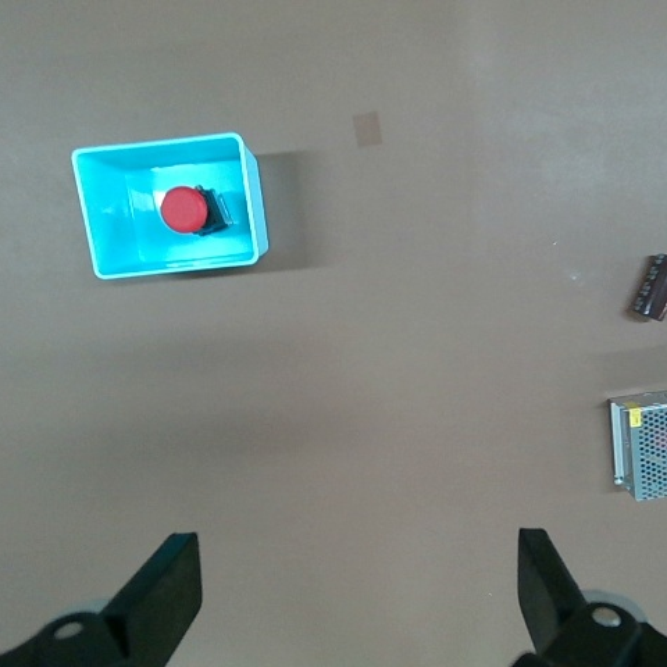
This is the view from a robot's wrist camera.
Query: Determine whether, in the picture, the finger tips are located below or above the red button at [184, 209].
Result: below
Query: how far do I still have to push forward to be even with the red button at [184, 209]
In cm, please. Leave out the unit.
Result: 29.3
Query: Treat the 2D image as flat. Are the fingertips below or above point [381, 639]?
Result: above
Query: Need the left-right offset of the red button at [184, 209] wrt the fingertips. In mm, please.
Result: left 166
